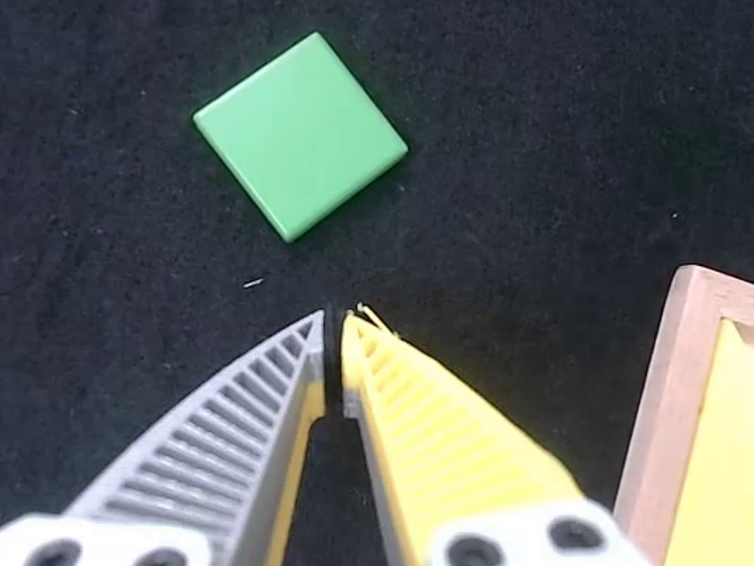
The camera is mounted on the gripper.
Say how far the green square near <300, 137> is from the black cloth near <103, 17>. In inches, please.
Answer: About 2.2 in.
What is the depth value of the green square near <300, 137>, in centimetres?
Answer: About 14.4 cm.
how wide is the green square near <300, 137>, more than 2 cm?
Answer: Yes.
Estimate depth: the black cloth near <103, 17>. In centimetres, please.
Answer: About 14.9 cm.
